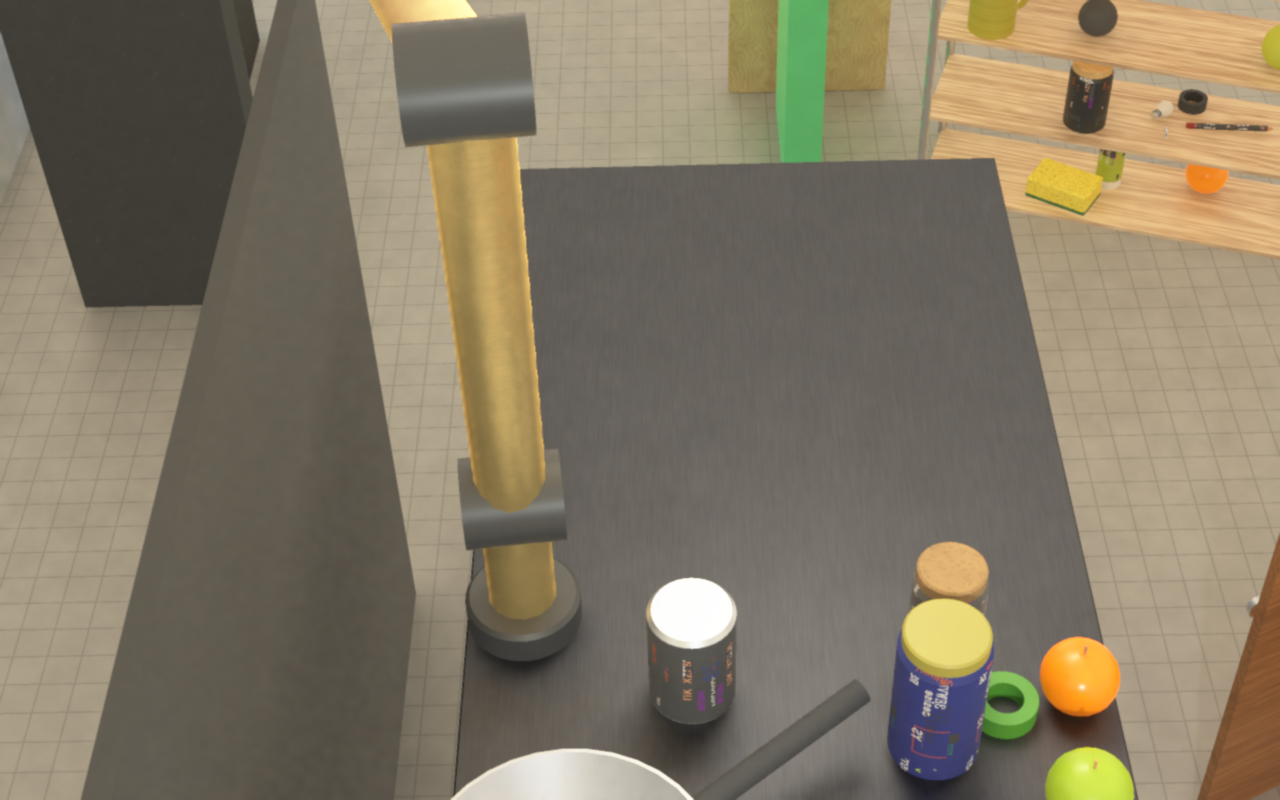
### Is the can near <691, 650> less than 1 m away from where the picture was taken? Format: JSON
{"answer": false}

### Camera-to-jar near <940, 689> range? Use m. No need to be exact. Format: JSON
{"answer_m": 1.5}

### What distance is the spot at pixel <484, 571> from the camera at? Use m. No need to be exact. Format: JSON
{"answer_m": 1.7}

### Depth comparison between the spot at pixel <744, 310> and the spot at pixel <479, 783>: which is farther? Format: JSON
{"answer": "spot at pixel <744, 310>"}

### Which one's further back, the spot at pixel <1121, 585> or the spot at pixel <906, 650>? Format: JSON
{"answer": "spot at pixel <1121, 585>"}

